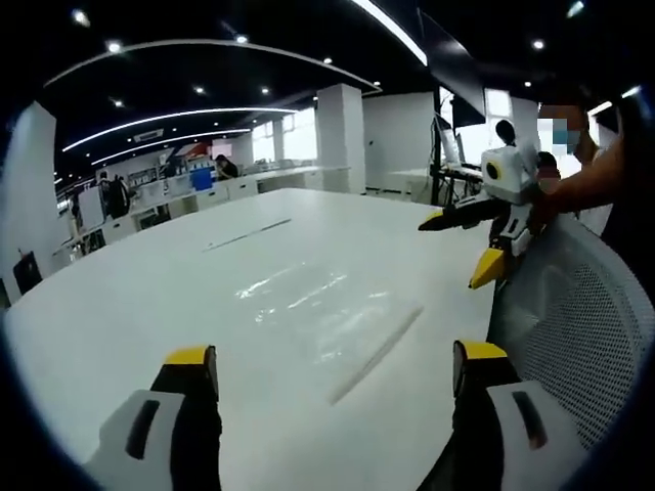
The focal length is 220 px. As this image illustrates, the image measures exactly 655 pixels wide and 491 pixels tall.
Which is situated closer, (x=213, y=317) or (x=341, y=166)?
(x=213, y=317)

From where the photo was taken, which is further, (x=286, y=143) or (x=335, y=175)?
(x=286, y=143)

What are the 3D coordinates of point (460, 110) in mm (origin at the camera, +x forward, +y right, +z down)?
(1254, 1008, -1084)

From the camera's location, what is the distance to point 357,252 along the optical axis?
0.450m

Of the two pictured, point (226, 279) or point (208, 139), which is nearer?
point (226, 279)

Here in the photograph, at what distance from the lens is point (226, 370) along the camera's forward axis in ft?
0.622

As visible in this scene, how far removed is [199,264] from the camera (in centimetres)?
43.2

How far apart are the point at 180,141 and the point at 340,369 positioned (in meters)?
7.079

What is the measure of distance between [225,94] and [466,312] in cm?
593.4

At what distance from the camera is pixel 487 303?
25.8cm

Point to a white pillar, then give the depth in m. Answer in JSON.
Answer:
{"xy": [341, 138], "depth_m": 4.576}

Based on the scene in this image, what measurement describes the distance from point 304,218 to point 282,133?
6362 mm

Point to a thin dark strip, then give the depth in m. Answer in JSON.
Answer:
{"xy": [246, 235], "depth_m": 0.590}

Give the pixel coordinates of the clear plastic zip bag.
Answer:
[317,307]

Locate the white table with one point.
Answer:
(143,286)

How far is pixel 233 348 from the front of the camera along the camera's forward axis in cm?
22.1

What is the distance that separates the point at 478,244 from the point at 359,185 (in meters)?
4.902

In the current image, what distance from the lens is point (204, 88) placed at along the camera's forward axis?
10.586 feet

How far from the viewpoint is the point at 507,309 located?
0.228 metres

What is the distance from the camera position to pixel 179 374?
6.0 centimetres

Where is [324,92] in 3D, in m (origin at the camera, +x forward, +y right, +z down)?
(4.391, -0.207, -3.835)
